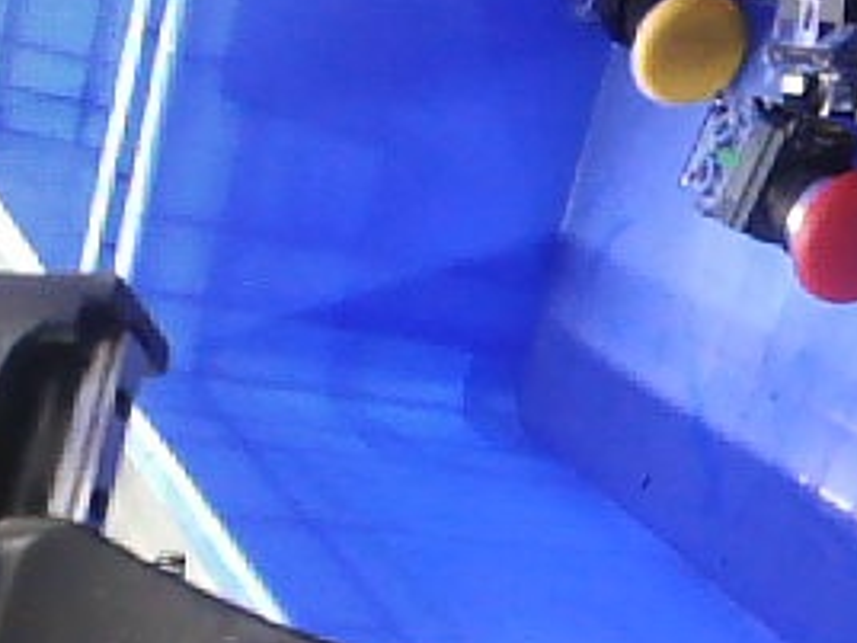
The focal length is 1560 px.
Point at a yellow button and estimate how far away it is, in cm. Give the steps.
Pixel: (692, 43)
Edges: (634, 46), (746, 46)
Apparent span = 746 − 634 = 112 px
Real span ≈ 3.3 cm
Depth = focal length × real span / apparent span = 1560 × 3.3 / 112 = 46.0 cm
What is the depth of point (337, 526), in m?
0.442
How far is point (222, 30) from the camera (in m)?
0.492
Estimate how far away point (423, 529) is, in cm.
45.7
